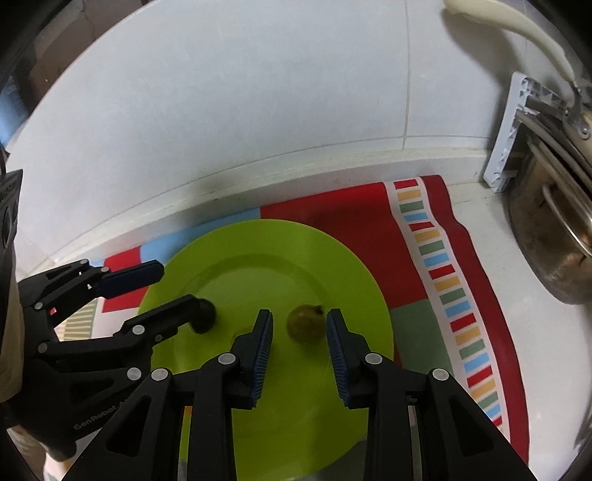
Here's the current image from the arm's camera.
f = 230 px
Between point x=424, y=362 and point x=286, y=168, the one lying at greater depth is point x=286, y=168.
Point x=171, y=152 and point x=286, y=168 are 11.0 cm apart.
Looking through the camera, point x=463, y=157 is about 19.2 cm away.
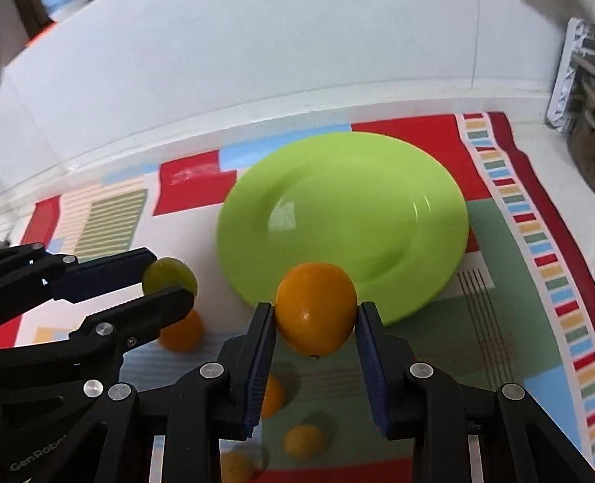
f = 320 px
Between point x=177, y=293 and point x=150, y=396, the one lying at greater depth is point x=177, y=293.
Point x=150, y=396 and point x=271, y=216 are 23.1 cm apart.
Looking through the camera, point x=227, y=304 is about 25.1 cm away.
